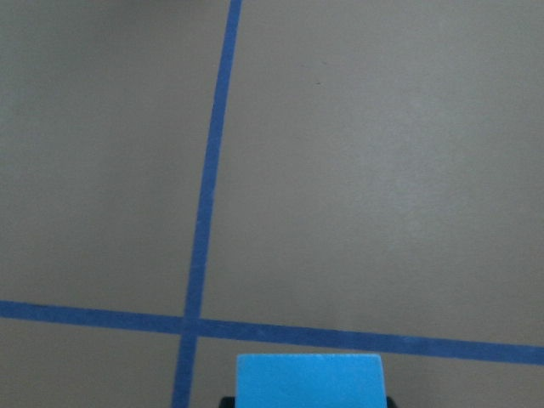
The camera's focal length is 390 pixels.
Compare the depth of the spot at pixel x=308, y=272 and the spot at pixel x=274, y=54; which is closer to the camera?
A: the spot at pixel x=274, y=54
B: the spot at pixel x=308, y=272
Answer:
B
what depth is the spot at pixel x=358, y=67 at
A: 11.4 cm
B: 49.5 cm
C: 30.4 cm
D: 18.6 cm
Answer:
C
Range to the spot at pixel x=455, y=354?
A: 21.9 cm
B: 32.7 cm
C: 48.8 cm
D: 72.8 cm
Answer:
A
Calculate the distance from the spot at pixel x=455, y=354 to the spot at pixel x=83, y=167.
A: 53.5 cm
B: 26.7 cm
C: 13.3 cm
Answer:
B
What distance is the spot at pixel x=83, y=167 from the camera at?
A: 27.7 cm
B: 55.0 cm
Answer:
A
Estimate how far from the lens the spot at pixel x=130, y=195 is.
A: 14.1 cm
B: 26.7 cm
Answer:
B
